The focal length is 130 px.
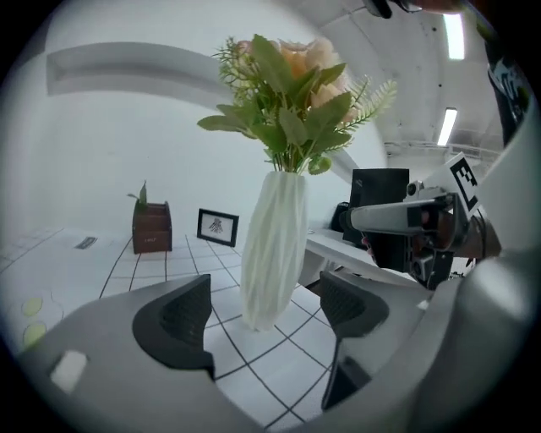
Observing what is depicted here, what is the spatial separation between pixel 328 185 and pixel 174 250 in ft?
4.035

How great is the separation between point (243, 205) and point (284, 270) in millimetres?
573

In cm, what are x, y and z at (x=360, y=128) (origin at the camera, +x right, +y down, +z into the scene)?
(112.5, -106.2, 119.6)

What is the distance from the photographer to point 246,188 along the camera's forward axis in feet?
2.156

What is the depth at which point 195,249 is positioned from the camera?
1.136 ft

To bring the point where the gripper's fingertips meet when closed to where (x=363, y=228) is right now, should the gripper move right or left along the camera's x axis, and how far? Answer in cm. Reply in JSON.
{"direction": "right", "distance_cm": 9.8}

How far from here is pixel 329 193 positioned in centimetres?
116.2

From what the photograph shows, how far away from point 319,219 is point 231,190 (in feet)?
2.825

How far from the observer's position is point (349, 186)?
1.456 metres

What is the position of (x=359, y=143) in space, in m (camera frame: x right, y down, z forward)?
(1.059, -0.840, 1.194)

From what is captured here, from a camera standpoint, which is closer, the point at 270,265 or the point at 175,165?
the point at 270,265

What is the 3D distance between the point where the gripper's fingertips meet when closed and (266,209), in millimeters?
61

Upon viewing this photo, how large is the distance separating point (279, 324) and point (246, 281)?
4.24 inches

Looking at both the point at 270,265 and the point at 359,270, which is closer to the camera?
the point at 270,265

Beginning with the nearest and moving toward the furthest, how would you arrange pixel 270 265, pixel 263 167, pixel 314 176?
pixel 270 265 → pixel 263 167 → pixel 314 176

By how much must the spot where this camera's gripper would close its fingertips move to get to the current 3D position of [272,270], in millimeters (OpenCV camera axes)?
(-5, 1, 9)

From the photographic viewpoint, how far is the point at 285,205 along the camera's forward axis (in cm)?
12.3

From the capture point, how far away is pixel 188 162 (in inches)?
18.50

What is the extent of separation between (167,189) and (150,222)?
0.747ft

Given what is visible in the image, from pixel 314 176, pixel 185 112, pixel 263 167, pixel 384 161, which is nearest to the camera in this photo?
pixel 185 112

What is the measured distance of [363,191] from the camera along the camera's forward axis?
0.685 m

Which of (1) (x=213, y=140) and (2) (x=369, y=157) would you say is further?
(2) (x=369, y=157)

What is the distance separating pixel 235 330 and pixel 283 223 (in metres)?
0.165

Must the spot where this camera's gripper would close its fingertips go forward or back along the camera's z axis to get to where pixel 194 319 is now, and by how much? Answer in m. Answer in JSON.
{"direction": "back", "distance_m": 0.056}

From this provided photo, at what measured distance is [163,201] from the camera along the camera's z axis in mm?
438

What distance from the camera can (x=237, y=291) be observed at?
8.67 inches

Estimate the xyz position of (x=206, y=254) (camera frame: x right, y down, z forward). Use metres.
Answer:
(-0.178, 0.114, 0.334)
